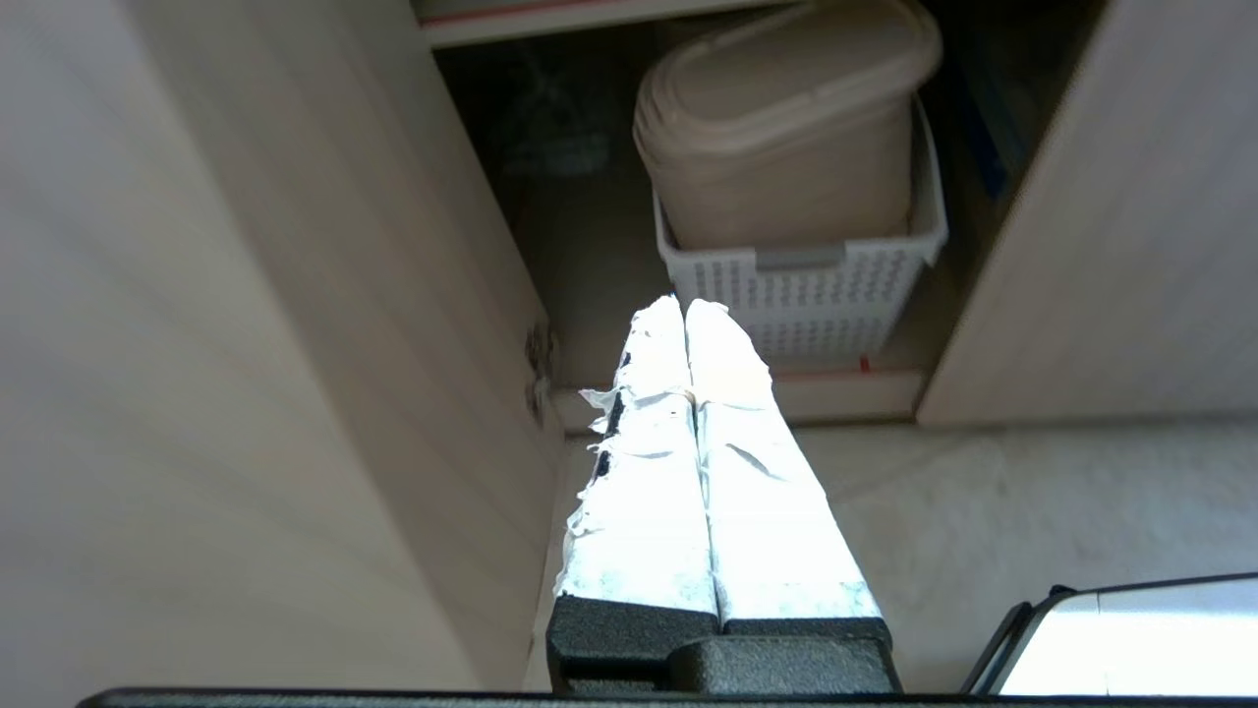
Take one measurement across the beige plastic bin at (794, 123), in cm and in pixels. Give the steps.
Real size: about 23.4 cm
Opposite edges: (634, 128), (911, 120)
Size in pixels = sqrt((911 - 634)^2 + (128 - 120)^2) = 277 px
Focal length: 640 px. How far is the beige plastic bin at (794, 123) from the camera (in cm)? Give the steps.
Depth = focal length * real size / size in pixels = 640 * 23.4 / 277 = 54.1 cm
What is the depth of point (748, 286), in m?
0.627
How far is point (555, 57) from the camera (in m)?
0.988
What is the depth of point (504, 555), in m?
0.586
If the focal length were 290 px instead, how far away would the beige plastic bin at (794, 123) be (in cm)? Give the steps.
Depth = focal length * real size / size in pixels = 290 * 23.4 / 277 = 24.5 cm
